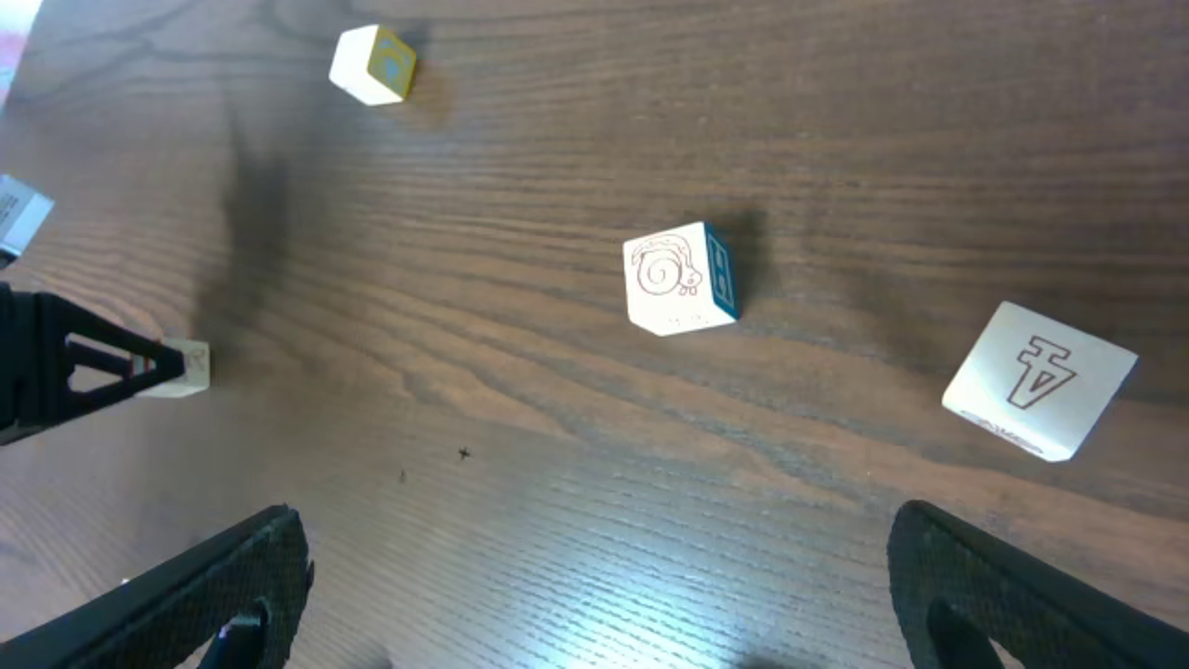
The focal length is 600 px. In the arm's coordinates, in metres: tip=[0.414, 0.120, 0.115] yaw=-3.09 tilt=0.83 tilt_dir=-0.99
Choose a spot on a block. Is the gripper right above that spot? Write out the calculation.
Block: at (1043, 372)
Where the gripper would land: (771, 522)
Offset right in the image ≈ 0.077 m
Offset up in the image ≈ 0.039 m
Image right, in the arm's axes = (cos(yaw), sin(yaw)) = (cos(-3.09), sin(-3.09)) = (-0.999, -0.052)
Image up, in the arm's axes = (-sin(yaw), cos(yaw)) = (0.052, -0.999)
Move = offset right × image right + offset up × image up = 0.077 × (-0.999, -0.052) + 0.039 × (0.052, -0.999) = (-0.075, -0.043) m
Target = tip + move = (0.414, 0.120) + (-0.075, -0.043) = (0.339, 0.077) m
Distance to move = √((-0.075)² + (-0.043)²) = 0.086 m
Lined up (within 0.02 m)? 0.086 ≥ 0.02, so no
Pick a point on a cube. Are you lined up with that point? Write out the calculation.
Cube: at (374, 64)
Where the gripper would land: (771, 522)
Offset right in the image ≈ -0.185 m
Offset up in the image ≈ 0.230 m
Image right, in the arm's axes = (cos(yaw), sin(yaw)) = (cos(-3.09), sin(-3.09)) = (-0.999, -0.052)
Image up, in the arm's axes = (-sin(yaw), cos(yaw)) = (0.052, -0.999)
Move = offset right × image right + offset up × image up = -0.185 × (-0.999, -0.052) + 0.230 × (0.052, -0.999) = (0.197, -0.220) m
Target = tip + move = (0.414, 0.120) + (0.197, -0.220) = (0.611, -0.100) m
Distance to move = √(0.197² + (-0.220)²) = 0.295 m
Lined up (within 0.02 m)? 0.295 ≥ 0.02, so no
